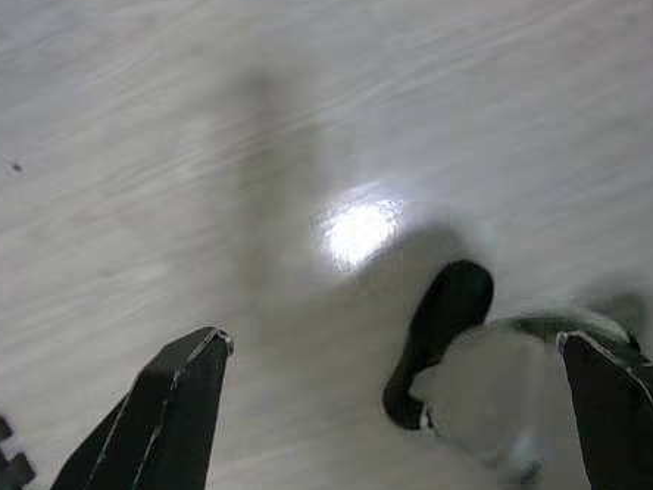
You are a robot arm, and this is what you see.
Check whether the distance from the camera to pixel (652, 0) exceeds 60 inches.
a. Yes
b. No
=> b
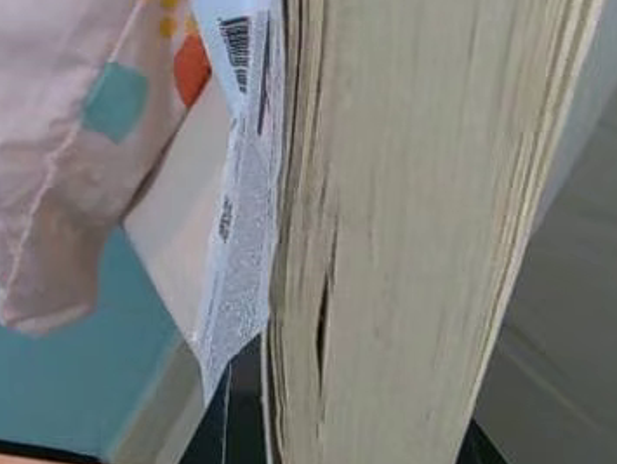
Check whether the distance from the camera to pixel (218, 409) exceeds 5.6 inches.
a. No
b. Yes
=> a
